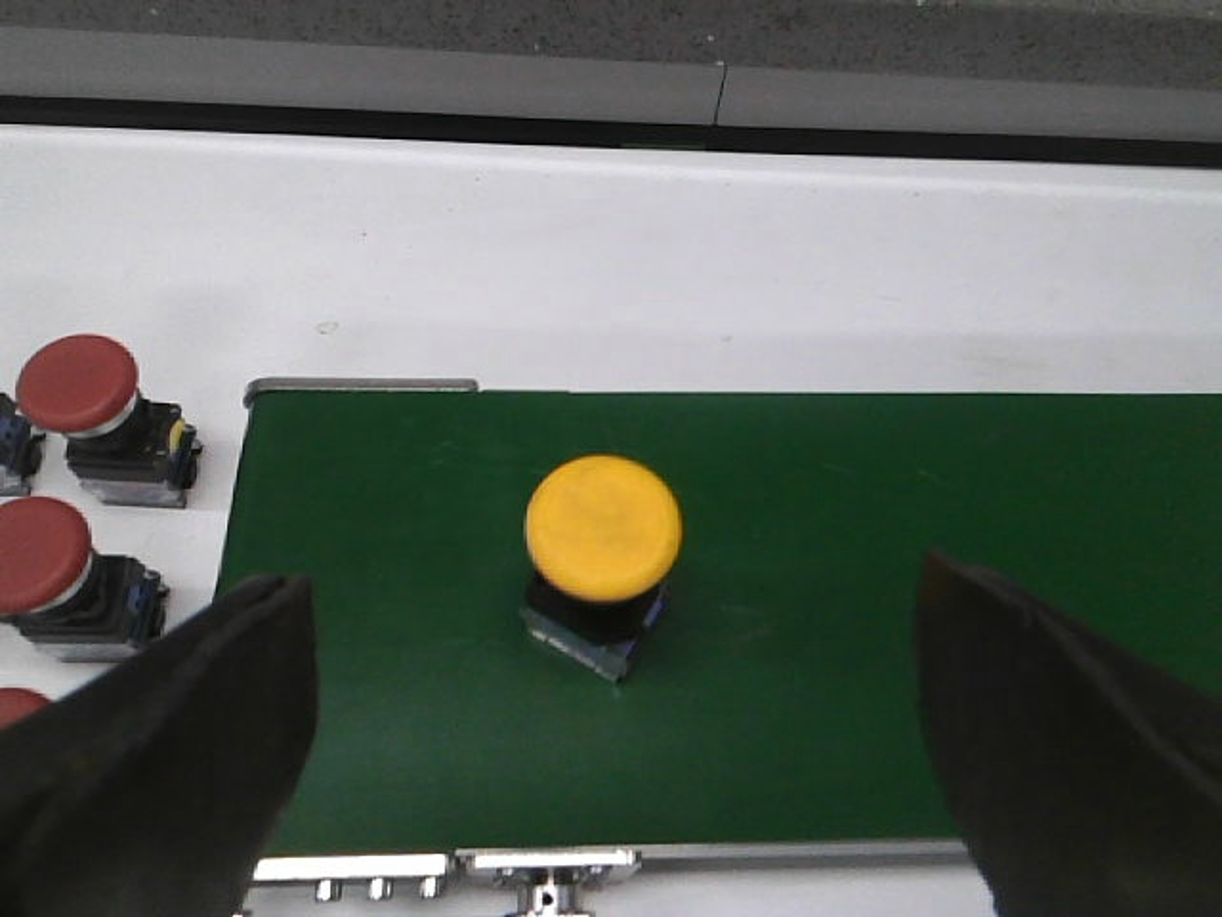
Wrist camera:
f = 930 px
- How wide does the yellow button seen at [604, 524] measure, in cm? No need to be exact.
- Approx. 4 cm
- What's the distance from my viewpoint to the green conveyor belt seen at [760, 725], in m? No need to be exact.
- Approx. 0.28 m
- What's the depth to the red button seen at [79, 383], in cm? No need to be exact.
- Approx. 31 cm
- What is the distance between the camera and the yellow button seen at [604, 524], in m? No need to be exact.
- Approx. 0.23 m
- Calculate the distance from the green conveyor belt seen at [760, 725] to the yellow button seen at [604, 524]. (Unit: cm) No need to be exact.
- Approx. 9 cm
